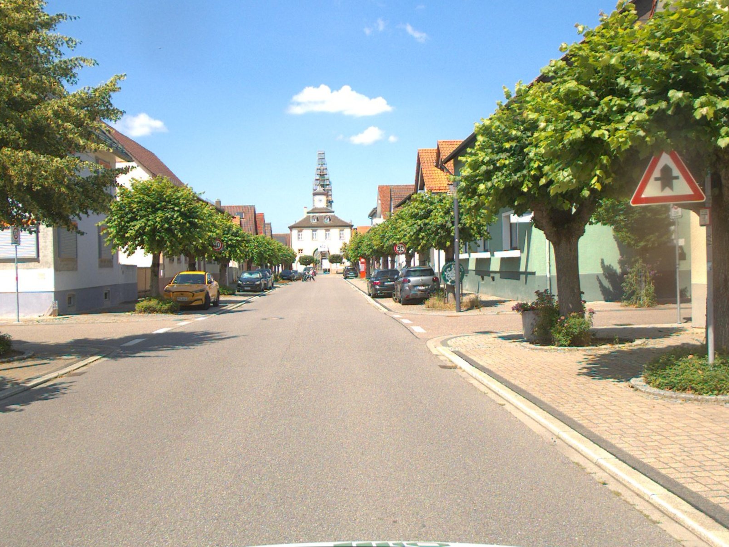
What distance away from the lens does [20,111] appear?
46.1 ft

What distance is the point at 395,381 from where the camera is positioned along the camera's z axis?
1040 centimetres

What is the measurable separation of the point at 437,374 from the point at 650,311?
13.5m

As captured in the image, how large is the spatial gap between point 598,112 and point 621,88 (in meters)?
0.37

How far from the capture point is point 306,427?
7.27 metres

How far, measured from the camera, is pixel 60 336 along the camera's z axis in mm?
19171

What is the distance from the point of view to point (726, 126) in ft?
24.6

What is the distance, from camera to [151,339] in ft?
57.3

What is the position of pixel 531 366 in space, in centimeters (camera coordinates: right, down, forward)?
(262, 139, 1160)

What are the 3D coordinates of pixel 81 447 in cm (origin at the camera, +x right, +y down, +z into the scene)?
(-254, 149, 659)

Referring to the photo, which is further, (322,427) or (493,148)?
(493,148)

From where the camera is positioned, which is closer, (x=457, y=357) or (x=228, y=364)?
(x=228, y=364)

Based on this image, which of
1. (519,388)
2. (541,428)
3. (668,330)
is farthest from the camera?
(668,330)

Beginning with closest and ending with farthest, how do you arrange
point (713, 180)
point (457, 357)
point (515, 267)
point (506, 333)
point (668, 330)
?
point (713, 180) → point (457, 357) → point (668, 330) → point (506, 333) → point (515, 267)

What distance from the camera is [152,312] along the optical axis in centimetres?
2843

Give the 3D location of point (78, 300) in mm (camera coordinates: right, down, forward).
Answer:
(-11566, 1050, 29591)

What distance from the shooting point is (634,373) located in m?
10.2

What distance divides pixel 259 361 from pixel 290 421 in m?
5.11

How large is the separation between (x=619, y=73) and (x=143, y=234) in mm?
22056

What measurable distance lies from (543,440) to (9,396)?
7068 mm

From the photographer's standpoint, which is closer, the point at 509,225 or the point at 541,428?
the point at 541,428

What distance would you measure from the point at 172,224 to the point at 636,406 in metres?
21.9

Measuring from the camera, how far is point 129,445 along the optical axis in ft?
21.7
